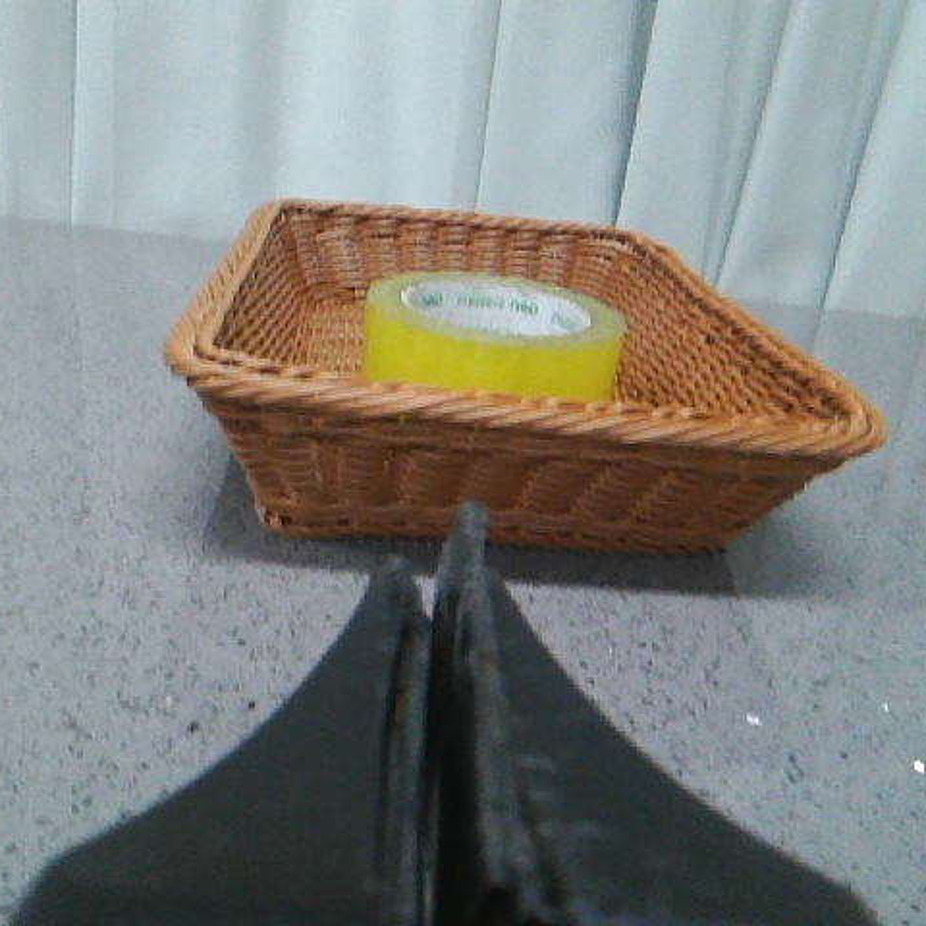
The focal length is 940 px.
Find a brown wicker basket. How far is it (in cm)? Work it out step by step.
Pixel: (724, 419)
Opposite edges: (169, 363), (856, 393)
Span in the image = sqrt((856 - 169)**2 + (393 - 363)**2) = 688 px
Actual span ~ 23.7 cm
Depth = focal length * actual span / span in the image = 940 * 23.7 / 688 = 32.4 cm
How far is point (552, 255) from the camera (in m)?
0.60
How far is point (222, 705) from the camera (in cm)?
24.8
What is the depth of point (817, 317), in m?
0.77
